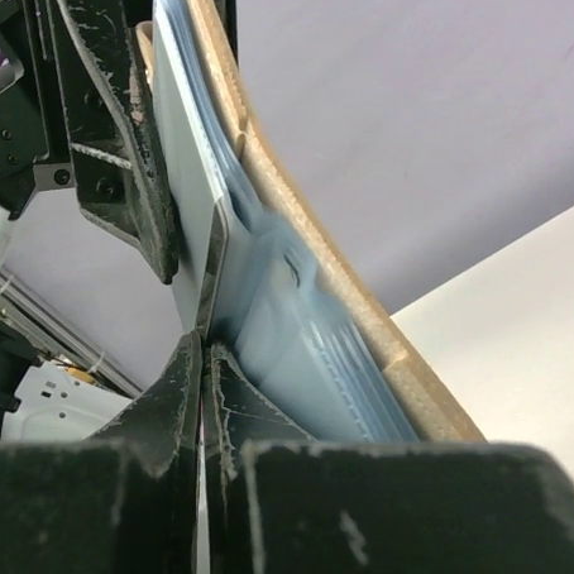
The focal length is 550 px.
<question>how much distance between gripper fingers and the credit card at column 215, row 263
Answer in m.</question>
<answer>0.044 m</answer>
<question>Exercise: find the lateral displacement from the fingertips to the pale blue pocket at column 283, row 319. Answer in m.</question>
<answer>0.016 m to the right</answer>
